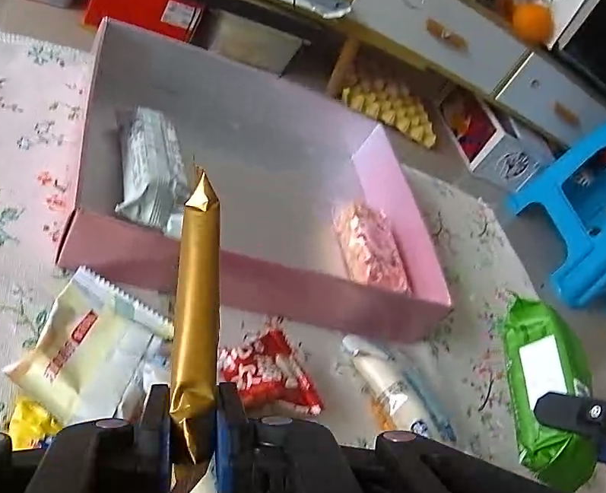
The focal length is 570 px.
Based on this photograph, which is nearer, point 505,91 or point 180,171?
point 180,171

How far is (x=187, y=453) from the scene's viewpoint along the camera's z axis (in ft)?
0.381

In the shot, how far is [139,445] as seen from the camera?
0.094m

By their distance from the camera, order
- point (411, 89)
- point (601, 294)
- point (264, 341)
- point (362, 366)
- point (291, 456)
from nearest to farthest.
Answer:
point (291, 456) < point (264, 341) < point (362, 366) < point (601, 294) < point (411, 89)

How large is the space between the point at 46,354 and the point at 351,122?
0.331 m

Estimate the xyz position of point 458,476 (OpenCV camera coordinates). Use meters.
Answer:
(0.027, 0.036, 0.085)

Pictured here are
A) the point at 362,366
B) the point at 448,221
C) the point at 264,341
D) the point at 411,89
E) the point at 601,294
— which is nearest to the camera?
the point at 264,341

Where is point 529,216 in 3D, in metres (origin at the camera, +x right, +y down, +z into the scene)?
(0.645, -0.086, 1.511)

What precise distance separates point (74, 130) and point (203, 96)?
0.383 feet

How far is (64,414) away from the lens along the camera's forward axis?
20.1cm

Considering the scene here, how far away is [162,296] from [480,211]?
401 millimetres

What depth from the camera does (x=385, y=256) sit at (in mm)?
383

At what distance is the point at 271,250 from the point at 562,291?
1.188 m

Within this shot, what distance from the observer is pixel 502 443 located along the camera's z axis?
37.3 cm

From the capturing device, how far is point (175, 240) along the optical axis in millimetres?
262

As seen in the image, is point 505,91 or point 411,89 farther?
point 411,89

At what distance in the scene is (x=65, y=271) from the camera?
0.876 ft

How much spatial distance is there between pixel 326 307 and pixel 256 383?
3.35 inches

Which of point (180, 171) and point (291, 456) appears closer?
point (291, 456)

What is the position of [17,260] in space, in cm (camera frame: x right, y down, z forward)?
(-14.0, 0.6, 25.4)

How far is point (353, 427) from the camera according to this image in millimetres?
311

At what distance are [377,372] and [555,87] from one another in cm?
128.2

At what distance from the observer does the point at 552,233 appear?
4.992 feet
